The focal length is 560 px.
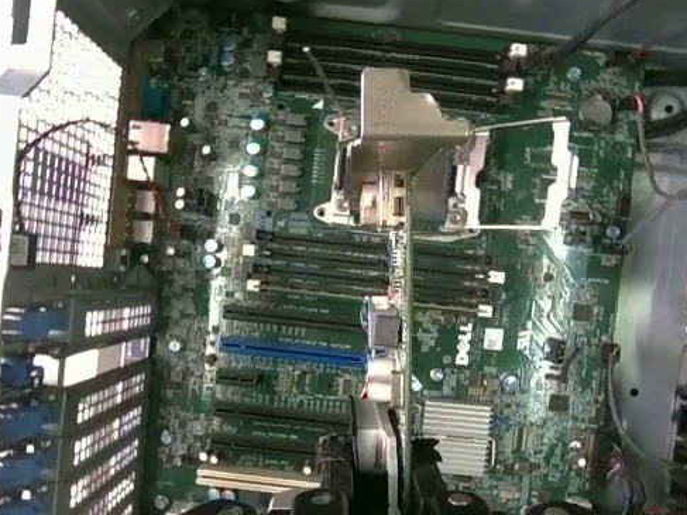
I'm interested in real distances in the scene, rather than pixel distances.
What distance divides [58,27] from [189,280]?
15.4 cm

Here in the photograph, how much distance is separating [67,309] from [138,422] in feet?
0.387

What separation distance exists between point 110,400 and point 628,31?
0.353 m

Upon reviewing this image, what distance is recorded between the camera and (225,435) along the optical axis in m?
0.338

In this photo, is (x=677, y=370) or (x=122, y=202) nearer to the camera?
(x=122, y=202)

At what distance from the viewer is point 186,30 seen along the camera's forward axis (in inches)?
13.85

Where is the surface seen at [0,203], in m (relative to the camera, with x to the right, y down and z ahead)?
(-0.122, -0.019, 0.200)

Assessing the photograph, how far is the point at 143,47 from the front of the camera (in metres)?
0.327

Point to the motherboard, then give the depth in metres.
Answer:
(493, 344), 0.337 metres

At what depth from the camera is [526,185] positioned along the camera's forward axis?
342 millimetres

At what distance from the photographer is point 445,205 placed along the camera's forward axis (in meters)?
0.339

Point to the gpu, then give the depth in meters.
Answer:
(377, 471), 0.135 meters

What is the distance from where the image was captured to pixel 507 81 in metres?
0.332

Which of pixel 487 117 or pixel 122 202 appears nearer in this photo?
pixel 122 202

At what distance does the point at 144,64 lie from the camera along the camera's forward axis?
0.334m

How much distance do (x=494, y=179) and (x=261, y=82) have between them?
155 mm

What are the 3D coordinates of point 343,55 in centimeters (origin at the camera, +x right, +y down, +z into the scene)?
(0.0, -12.2, 34.6)

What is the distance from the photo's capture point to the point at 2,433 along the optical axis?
0.217 metres
